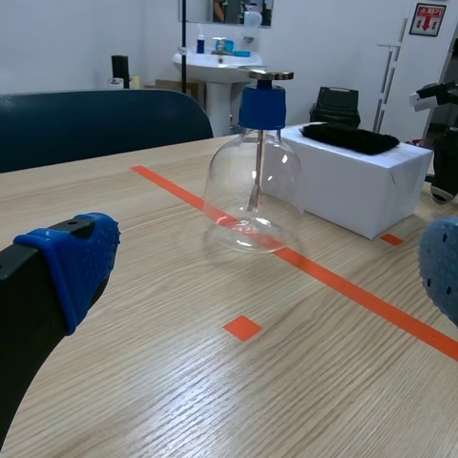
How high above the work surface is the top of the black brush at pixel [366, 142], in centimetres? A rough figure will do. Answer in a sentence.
It reaches 9 centimetres.
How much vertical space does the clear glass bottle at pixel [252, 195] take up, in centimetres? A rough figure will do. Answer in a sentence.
It stands 14 centimetres high.
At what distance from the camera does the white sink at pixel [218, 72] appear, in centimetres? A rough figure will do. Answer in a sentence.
The depth is 218 centimetres.
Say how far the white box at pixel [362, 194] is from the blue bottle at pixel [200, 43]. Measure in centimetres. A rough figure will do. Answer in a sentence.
I get 239 centimetres.
